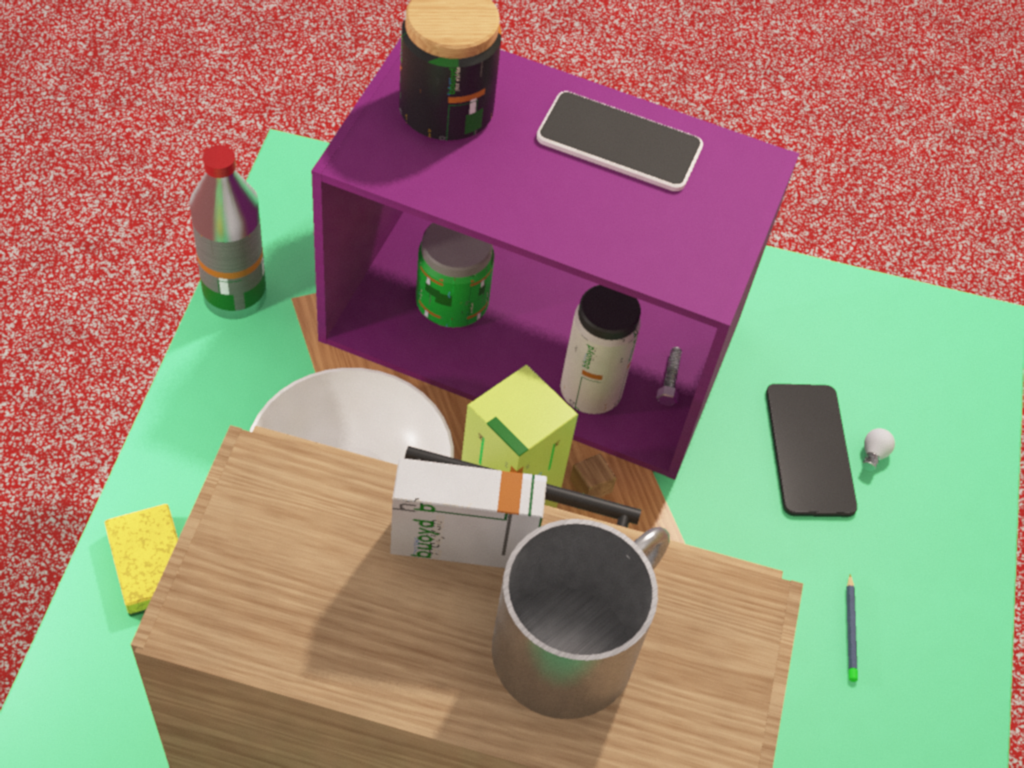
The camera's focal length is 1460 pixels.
> Compute the norm of the vector from the bolt at 669,389 to the surface at 516,261. No need to be exact.
0.2m
> Compute the norm of the vector from the jar at 453,276 to the sponge at 141,552. No need to be exact.
0.4m
> Compute the norm of the vector from the surface at 427,437 to the phone at 810,451. No need to be exact.
0.4m
> Compute the norm of the vector from the surface at 546,7 to the surface at 88,726. No need to be exact.
1.9m
> Compute the norm of the vector from the surface at 339,273 to the surface at 657,412. No need to be exact.
0.4m
> Camera-to-jar at 453,276 range? No need to be exact.
1.4m
> Checking: how far is the sponge at 141,552 from my camera right now? No need to be exact.
1.3m
